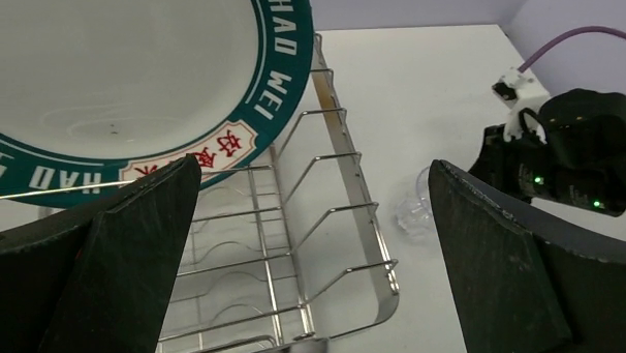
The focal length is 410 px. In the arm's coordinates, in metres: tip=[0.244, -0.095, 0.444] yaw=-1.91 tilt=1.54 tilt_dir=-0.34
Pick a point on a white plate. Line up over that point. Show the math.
White plate: pixel (124, 42)
Going straight down, the gripper lands at: (234, 344)
Gap right in the image: about -0.094 m
Gap up in the image: about 0.077 m
Image right, in the arm's axes = (cos(yaw), sin(yaw)) = (cos(-1.91), sin(-1.91)) = (-0.333, -0.943)
Image up, in the arm's axes = (-sin(yaw), cos(yaw)) = (0.943, -0.333)
Move = gap right * image right + gap up * image up = -0.094 * (-0.333, -0.943) + 0.077 * (0.943, -0.333) = (0.104, 0.063) m
Target = tip + move = (0.244, -0.095) + (0.104, 0.063) = (0.348, -0.032) m
Length of the move = sqrt(0.104^2 + 0.063^2) = 0.122 m
Lined up before the move (within 0.02 m)? 0.122 >= 0.02, so no
